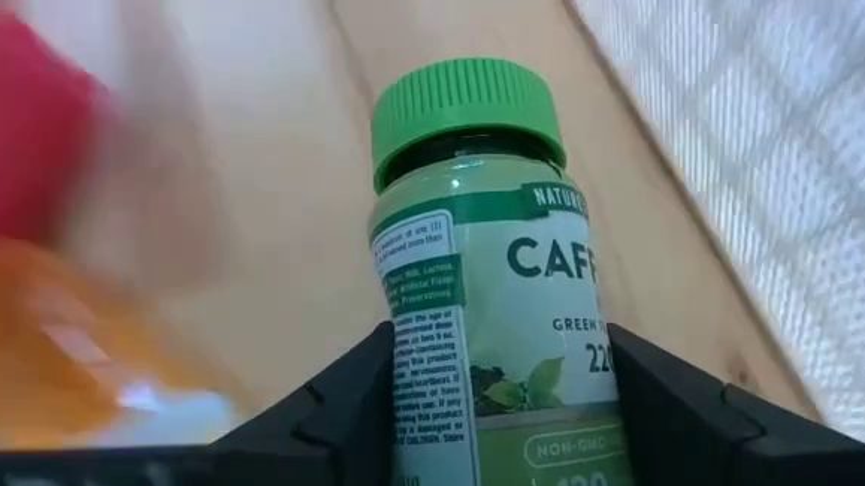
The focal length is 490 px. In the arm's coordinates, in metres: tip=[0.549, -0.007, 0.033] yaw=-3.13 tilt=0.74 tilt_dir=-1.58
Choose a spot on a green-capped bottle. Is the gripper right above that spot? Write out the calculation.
Green-capped bottle: pixel (490, 314)
Going straight down, the gripper lands at: (513, 353)
Offset right in the image ≈ -0.008 m
Offset up in the image ≈ 0.000 m
Image right, in the arm's axes = (cos(yaw), sin(yaw)) = (cos(-3.13), sin(-3.13)) = (-1.000, -0.012)
Image up, in the arm's axes = (-sin(yaw), cos(yaw)) = (0.012, -1.000)
Move = offset right × image right + offset up × image up = -0.008 × (-1.000, -0.012) + 0.000 × (0.012, -1.000) = (0.008, 0.000) m
New position = tip + move = (0.549, -0.007) + (0.008, 0.000) = (0.557, -0.007) m
Length of the move = √(0.008² + 0.000²) = 0.008 m
Lined up (within 0.02 m)? 0.008 < 0.02, so yes
